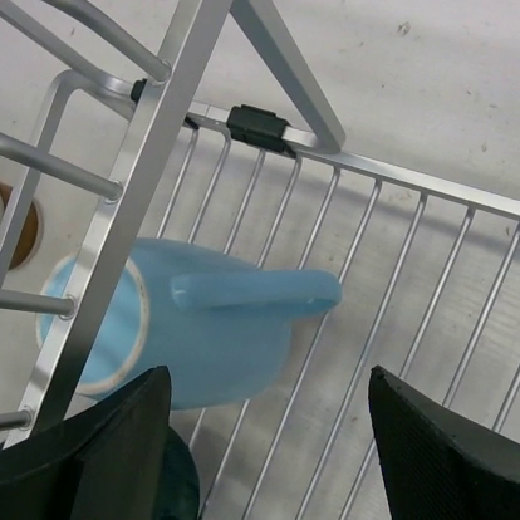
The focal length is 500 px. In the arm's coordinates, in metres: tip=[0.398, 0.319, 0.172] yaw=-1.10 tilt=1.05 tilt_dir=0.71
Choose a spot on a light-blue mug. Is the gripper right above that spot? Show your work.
Light-blue mug: pixel (195, 310)
Where the gripper would land: (370, 369)
Offset right in the picture ≈ -0.040 m
Offset up in the picture ≈ 0.023 m
Picture right, in the arm's axes = (cos(yaw), sin(yaw)) = (cos(-1.10), sin(-1.10)) = (0.454, -0.891)
Picture up, in the arm's axes = (-sin(yaw), cos(yaw)) = (0.891, 0.454)
Move = offset right × picture right + offset up × picture up = -0.040 × (0.454, -0.891) + 0.023 × (0.891, 0.454) = (0.002, 0.046) m
New position = tip + move = (0.398, 0.319) + (0.002, 0.046) = (0.400, 0.365) m
Length of the move = √(0.002² + 0.046²) = 0.046 m
Lined up (within 0.02 m)? 0.046 ≥ 0.02, so no
